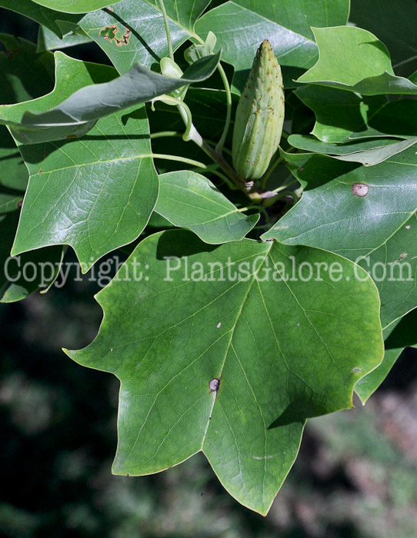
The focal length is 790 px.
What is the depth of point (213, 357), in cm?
35.1
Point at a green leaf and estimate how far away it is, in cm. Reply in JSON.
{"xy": [231, 348], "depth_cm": 35.1}
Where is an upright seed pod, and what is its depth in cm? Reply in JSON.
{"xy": [259, 116], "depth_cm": 33.2}
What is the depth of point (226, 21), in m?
0.360
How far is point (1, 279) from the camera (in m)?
0.403
